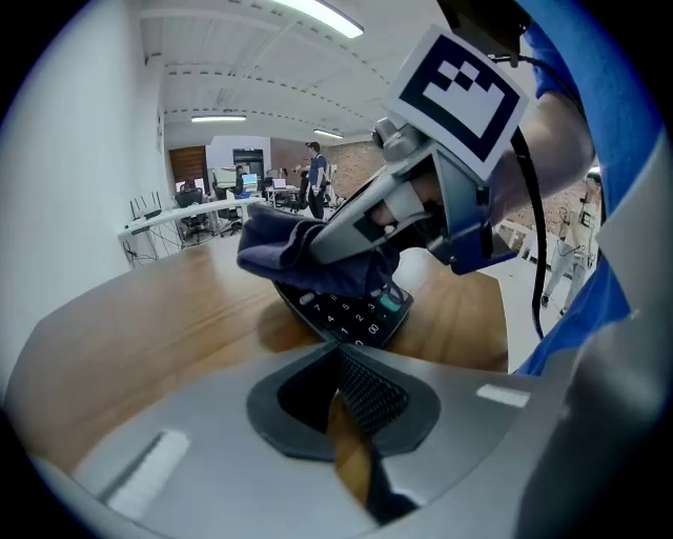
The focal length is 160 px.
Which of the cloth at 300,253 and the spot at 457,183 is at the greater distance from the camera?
the cloth at 300,253
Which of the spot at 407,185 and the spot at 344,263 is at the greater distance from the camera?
the spot at 344,263
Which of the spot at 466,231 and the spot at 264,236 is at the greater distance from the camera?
the spot at 264,236
